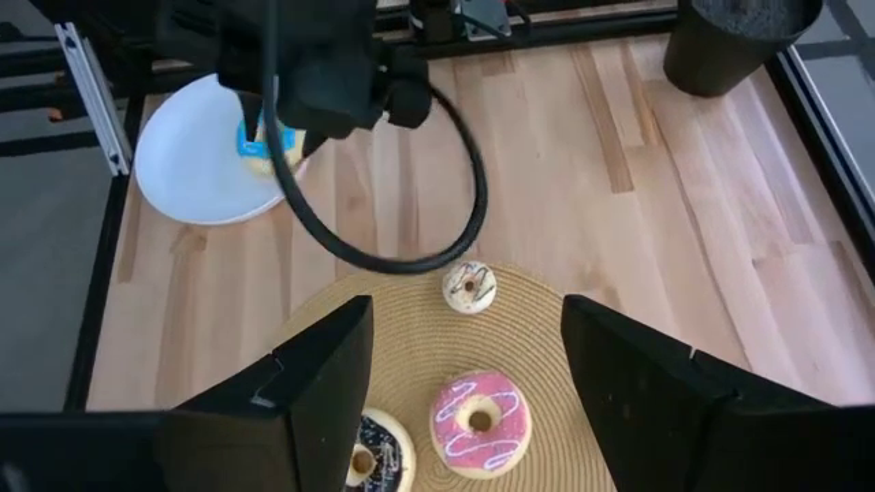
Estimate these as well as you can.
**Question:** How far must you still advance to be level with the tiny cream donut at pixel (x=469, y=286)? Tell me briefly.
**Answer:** 27.4 centimeters from the fingertips.

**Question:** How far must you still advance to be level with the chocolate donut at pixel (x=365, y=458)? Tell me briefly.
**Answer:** 17.3 centimeters from the fingertips.

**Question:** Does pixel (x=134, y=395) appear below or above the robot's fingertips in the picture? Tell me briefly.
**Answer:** Pixel (x=134, y=395) appears below the robot's fingertips in the picture.

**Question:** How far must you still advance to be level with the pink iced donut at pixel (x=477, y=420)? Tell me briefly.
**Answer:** 19.1 centimeters from the fingertips.

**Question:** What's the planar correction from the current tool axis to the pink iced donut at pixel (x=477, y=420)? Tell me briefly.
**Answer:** Go 2.3 centimeters right and 20.4 centimeters down.

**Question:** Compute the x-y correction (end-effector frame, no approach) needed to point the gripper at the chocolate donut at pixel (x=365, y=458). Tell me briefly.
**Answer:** 6.6 centimeters left and 22.7 centimeters down, roughly.

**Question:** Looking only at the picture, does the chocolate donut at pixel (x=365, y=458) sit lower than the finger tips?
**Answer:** Yes.

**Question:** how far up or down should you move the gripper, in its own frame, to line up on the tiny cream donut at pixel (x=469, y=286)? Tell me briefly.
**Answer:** It's 12.4 centimeters down in the gripper's frame.

